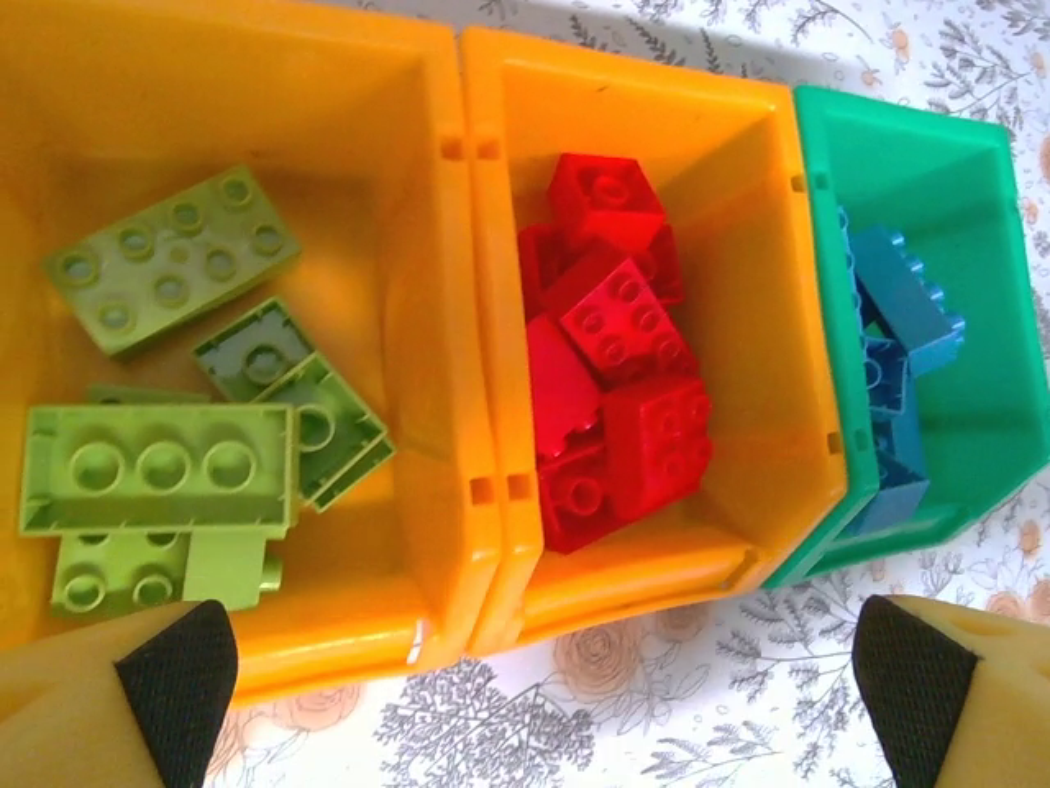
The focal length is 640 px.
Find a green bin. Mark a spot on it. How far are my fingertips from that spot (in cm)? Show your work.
Where the fingertips would meet: at (542, 628), depth ≈ 9.4 cm
Green bin: at (985, 197), depth ≈ 26.5 cm
Ahead = object depth − fingertip depth = 26.5 − 9.4 = 17.1 cm
Right of the fingertips ≈ 18.9 cm
Down from the fingertips ≈ -11.7 cm
Straight-line distance = √(ahead² + right² + down²) = √(17.1² + 18.9² + (-11.7)²) = 28.0 cm
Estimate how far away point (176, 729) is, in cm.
8.1
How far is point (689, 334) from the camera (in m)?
0.259
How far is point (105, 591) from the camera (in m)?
0.169
